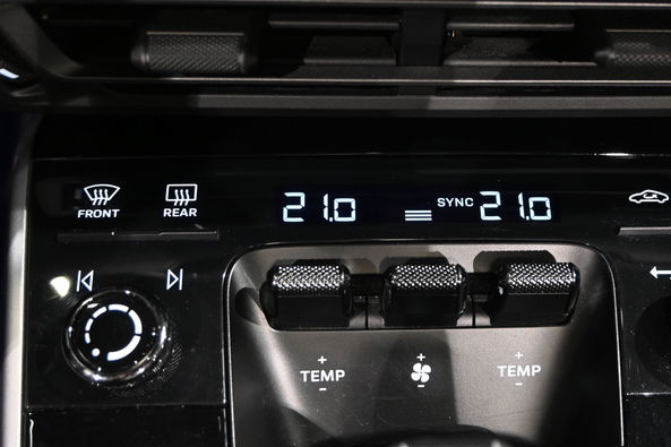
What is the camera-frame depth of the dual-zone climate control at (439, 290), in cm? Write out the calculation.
Opposite edges: (261, 294), (577, 294)
Real size across the line of sight ≈ 12.6 cm
Size in pixels = 577 - 261 = 316 px
Focal length ≈ 800 px
Distance = focal length * real size / size in pixels = 800 * 12.6 / 316 = 31.9 cm
